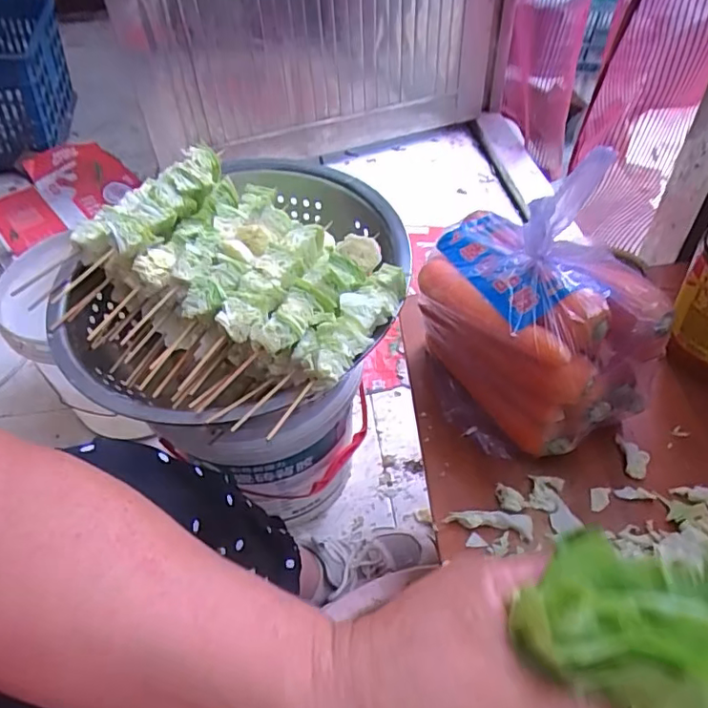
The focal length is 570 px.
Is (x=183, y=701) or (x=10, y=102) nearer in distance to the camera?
(x=183, y=701)

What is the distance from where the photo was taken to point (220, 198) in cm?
53.9

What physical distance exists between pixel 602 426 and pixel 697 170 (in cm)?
38.0

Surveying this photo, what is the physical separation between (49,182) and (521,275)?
3.715 ft

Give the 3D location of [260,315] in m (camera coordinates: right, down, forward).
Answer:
(-0.077, -0.032, 0.470)

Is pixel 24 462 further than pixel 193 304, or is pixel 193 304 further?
pixel 193 304

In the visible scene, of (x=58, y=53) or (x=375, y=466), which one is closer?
(x=375, y=466)

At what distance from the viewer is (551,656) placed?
0.198 metres

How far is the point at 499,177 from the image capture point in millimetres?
1355

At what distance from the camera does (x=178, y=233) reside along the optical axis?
52.1 centimetres

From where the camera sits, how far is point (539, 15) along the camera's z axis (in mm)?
1305

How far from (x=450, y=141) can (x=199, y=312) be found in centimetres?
110.8

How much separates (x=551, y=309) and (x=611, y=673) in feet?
0.937

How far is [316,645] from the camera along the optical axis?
0.211m

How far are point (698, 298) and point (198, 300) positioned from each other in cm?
43.9

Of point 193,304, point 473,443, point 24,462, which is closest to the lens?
point 24,462

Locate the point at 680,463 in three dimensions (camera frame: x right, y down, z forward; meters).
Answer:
(0.288, 0.096, 0.502)

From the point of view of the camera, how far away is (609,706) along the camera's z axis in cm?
19.6

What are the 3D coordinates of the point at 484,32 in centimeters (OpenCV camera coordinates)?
(32.4, -79.9, 141.9)

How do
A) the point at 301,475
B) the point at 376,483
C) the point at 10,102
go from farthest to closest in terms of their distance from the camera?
the point at 10,102, the point at 376,483, the point at 301,475

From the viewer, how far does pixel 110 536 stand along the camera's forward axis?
23.4 centimetres

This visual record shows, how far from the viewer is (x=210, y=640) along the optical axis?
0.689ft

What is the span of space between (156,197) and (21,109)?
0.853 m
